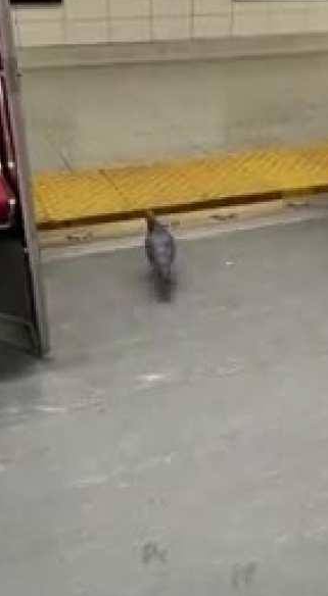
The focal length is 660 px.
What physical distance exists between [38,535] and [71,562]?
0.10 metres

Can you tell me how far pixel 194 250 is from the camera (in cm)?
235

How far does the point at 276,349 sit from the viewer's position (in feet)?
6.06

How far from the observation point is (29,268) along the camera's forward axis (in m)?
1.70

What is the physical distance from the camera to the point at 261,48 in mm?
4620

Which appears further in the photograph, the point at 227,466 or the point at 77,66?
the point at 77,66

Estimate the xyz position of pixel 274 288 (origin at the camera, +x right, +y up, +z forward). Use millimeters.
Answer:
(358, 32, 2123)

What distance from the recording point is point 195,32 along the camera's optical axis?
4444mm

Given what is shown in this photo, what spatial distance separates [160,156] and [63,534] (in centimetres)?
200

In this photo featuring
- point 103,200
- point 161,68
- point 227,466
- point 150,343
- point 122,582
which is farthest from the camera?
point 161,68

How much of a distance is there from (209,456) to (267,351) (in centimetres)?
43

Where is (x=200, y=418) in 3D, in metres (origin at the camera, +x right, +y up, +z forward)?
(0.09, -0.30, 1.61)

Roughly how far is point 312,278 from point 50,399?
0.98 metres

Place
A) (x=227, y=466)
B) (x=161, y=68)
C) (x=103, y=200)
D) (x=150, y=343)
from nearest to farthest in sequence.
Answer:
1. (x=227, y=466)
2. (x=150, y=343)
3. (x=103, y=200)
4. (x=161, y=68)

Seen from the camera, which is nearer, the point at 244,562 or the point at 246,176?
the point at 244,562

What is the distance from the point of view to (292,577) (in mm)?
1248

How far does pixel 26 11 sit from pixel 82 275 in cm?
260

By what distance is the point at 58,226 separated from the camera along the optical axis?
7.94 ft

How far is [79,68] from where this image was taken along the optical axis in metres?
4.29

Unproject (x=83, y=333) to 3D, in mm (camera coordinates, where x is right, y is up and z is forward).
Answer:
(-236, -103, 1924)

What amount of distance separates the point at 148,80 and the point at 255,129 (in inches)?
43.0

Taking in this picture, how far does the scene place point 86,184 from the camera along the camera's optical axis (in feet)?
8.68

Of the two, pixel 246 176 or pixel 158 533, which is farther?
pixel 246 176
